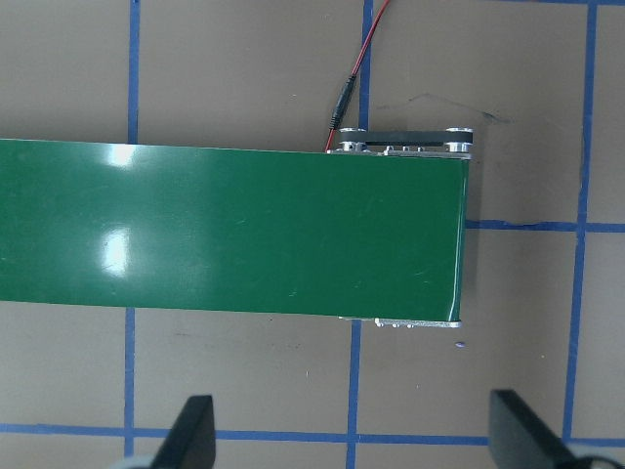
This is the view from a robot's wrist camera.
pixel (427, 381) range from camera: 494 millimetres
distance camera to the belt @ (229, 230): 415 millimetres
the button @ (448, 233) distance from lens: can't see any button
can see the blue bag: no
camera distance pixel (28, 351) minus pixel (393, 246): 73 millimetres
